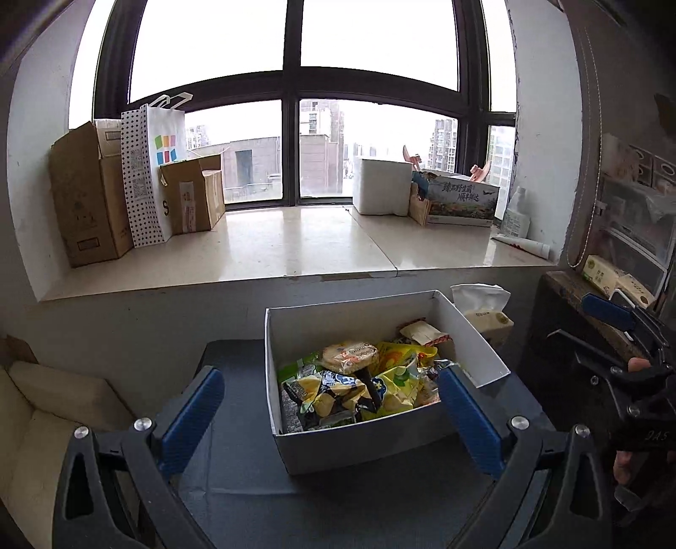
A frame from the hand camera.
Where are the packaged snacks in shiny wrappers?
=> The packaged snacks are in the open box on the dark table.
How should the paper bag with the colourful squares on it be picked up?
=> Grip it gently by its handles at the top and lift it straight up so it doesn't tear.
What distance separates the dark worktop located at <237, 465> from the camera? In metres, please.
=> Roughly 0.269 meters.
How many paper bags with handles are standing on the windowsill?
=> There is one paper bag with handles on the windowsill.
